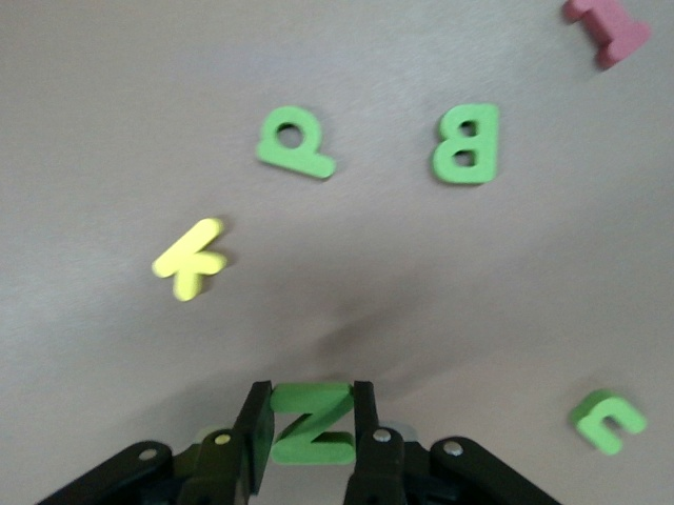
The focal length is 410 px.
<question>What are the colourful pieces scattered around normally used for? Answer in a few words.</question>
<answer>learning letters and spelling</answer>
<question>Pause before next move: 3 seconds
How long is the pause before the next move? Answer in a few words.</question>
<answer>3 seconds</answer>
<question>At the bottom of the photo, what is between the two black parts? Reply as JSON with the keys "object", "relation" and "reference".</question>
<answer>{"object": "green letter Z", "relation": "between", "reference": "two black gripper jaws"}</answer>
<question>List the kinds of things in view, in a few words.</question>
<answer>toy letters, black gripper, grey surface</answer>
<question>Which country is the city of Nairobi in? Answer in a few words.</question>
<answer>Kenya</answer>
<question>Along the viewing direction, how far away is the red letter seen at <609, 29>? I need it in centimeters.</question>
<answer>15.5 centimeters.</answer>
